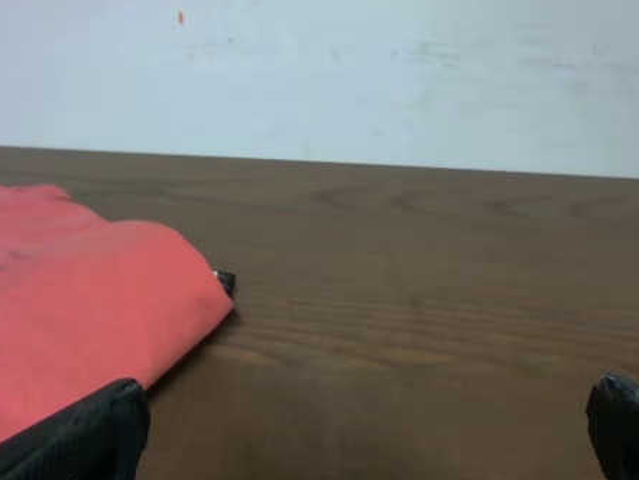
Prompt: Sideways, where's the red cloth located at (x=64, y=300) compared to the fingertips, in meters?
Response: Estimate: 0.179m left.

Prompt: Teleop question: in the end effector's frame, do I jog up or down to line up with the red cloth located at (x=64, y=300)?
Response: Move the gripper down.

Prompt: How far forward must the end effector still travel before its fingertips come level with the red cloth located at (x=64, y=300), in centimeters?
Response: Estimated 15.7cm.

